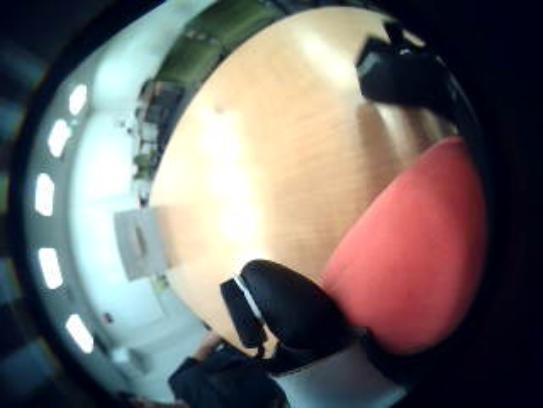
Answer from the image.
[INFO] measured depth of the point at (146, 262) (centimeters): 33
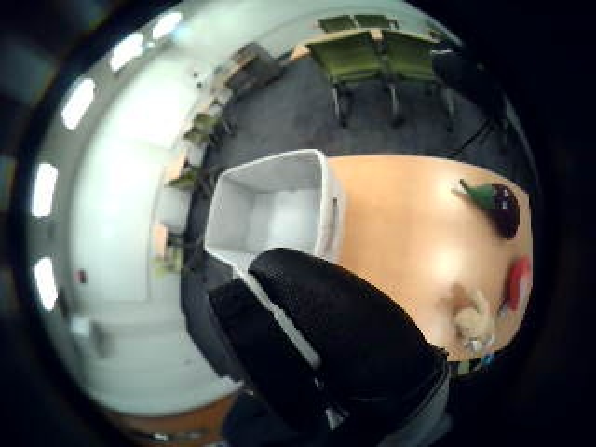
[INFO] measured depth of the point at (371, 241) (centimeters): 28
